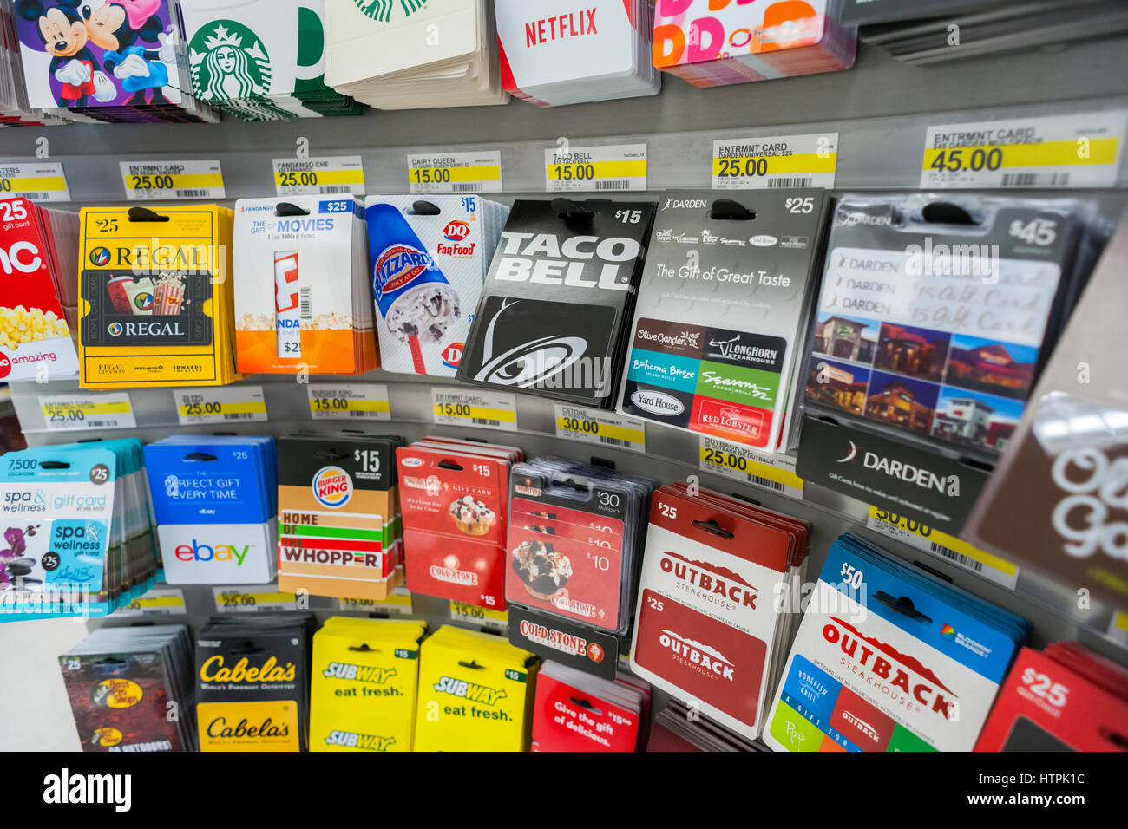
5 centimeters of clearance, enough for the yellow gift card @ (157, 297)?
no
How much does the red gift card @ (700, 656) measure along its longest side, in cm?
about 7.8 centimeters
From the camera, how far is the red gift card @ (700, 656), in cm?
about 39.8 centimeters
